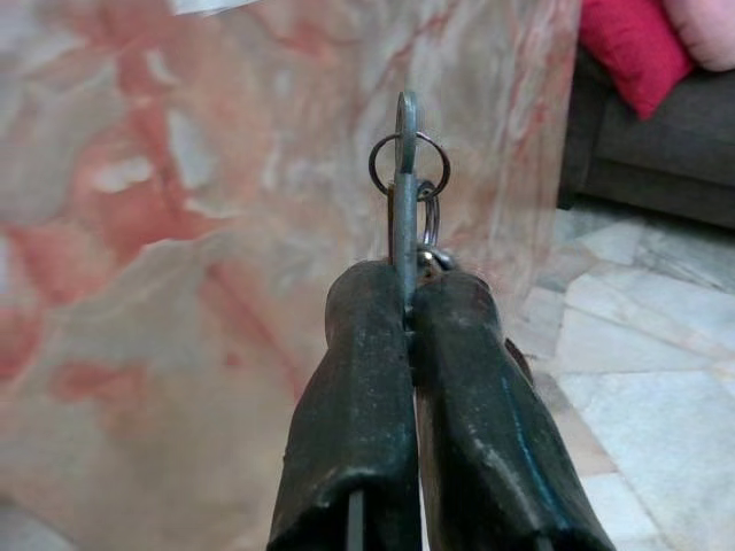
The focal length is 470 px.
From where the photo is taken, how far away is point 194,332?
0.236 metres

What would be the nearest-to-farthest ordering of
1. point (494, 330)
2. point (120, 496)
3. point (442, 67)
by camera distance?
point (494, 330), point (120, 496), point (442, 67)

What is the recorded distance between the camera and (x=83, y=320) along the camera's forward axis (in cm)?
18.8

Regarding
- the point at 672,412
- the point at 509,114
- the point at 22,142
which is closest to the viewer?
the point at 22,142

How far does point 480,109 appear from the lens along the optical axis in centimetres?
47.9

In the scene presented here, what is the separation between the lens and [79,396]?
19.4 cm

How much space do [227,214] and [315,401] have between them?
19.1cm

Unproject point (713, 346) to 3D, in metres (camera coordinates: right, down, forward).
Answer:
(0.781, 0.163, 1.054)

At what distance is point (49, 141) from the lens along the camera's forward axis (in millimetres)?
163

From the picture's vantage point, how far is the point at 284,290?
28.7 centimetres

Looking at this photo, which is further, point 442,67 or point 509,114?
point 509,114

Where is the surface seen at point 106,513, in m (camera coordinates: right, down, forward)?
(-0.126, 0.114, 0.220)

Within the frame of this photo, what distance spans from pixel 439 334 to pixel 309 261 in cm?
23.4

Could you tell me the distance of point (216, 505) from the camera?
28.4 centimetres

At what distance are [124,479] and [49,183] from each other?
14.4 centimetres

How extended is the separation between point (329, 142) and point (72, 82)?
5.82 inches

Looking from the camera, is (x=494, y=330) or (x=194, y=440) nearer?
(x=494, y=330)

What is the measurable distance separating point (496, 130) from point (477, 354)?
1.694ft

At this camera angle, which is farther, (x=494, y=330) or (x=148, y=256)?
(x=148, y=256)

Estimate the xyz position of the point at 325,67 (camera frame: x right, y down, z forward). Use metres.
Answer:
(-0.027, -0.121, 0.270)

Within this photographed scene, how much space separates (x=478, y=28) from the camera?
0.429 metres

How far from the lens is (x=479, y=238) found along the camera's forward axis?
1.888 ft

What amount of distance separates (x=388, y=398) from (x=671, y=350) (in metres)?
1.217
